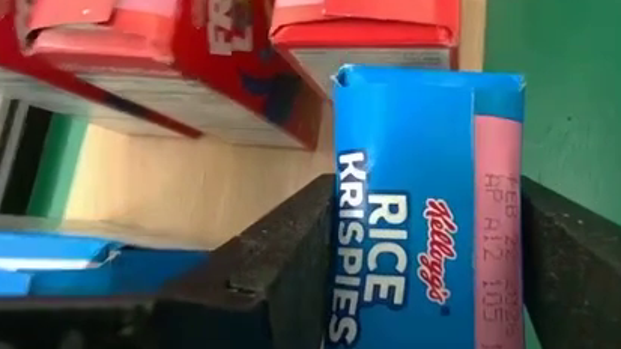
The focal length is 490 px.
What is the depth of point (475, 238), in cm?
8.6
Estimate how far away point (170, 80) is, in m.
0.127
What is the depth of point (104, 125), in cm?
21.7
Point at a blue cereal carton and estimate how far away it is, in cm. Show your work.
Pixel: (426, 233)
Opposite edges: (334, 221), (519, 221)
Size in pixels = 519 − 334 = 185 px
Actual size ≈ 3.4 cm
Depth = focal length × actual size ÷ size in pixels = 490 × 3.4 ÷ 185 = 9.0 cm
